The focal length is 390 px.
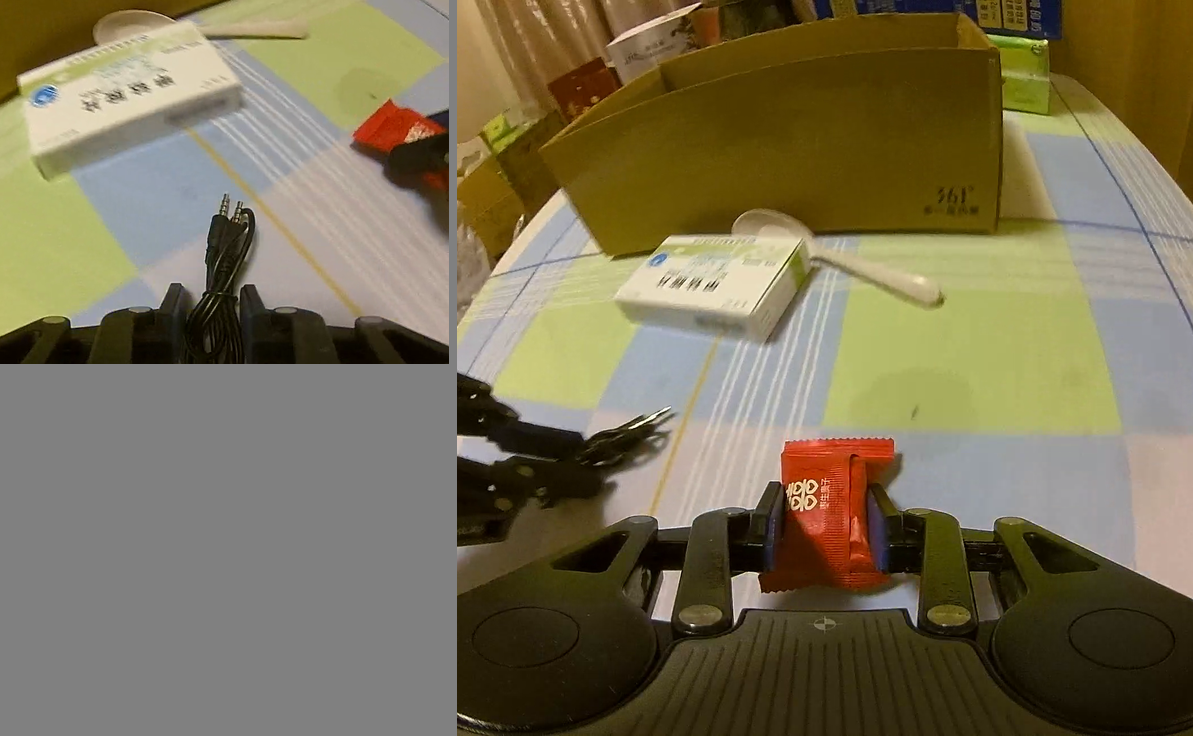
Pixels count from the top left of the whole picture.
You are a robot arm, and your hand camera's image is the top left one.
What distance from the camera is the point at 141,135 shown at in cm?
21.3

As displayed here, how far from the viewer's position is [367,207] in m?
0.21

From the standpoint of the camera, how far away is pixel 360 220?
20.2 cm

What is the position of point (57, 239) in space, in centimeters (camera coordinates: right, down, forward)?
(-8.5, 2.9, 18.6)

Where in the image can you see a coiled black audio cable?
(219, 299)

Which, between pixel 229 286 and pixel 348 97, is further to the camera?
pixel 348 97

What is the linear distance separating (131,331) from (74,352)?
1.7cm

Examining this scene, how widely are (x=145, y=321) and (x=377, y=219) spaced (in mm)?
148

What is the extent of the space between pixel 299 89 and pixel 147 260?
0.15 m

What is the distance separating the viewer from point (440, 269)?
0.615ft

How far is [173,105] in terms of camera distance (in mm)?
208

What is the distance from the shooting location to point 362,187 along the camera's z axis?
0.21 m

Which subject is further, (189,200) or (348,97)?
(348,97)

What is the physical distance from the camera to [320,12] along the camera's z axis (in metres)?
0.31

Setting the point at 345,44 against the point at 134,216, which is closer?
the point at 134,216

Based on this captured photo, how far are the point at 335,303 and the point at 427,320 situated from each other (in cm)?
5.2

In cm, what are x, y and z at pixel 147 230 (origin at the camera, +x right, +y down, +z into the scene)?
(-3.8, 2.4, 19.2)

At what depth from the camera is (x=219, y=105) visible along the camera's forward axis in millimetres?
225
